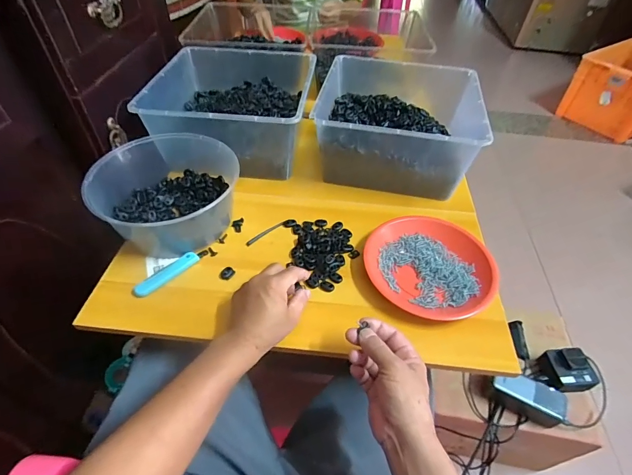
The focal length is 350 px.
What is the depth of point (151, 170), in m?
0.54
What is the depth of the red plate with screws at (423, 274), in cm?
54.5
